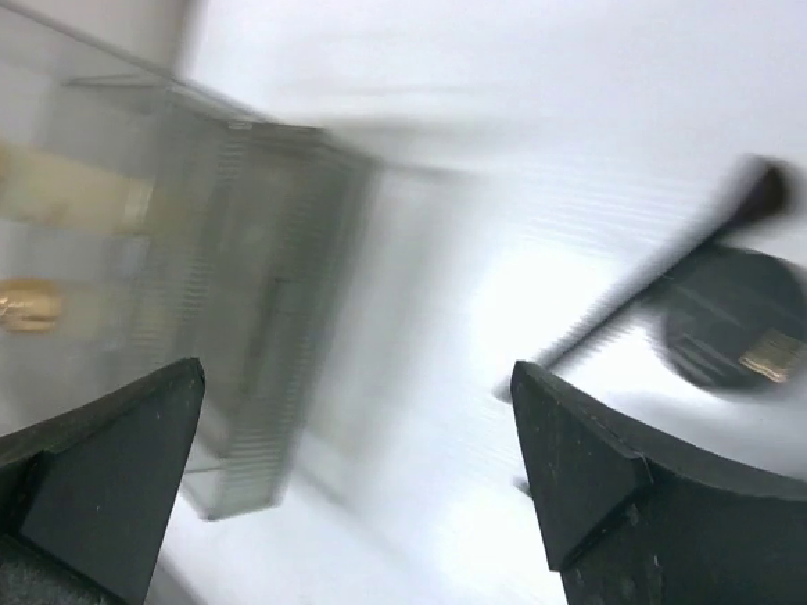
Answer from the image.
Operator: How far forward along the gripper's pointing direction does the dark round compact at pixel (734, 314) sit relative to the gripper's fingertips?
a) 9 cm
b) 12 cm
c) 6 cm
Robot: c) 6 cm
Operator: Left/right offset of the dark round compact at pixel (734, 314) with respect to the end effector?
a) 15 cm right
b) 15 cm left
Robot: a) 15 cm right
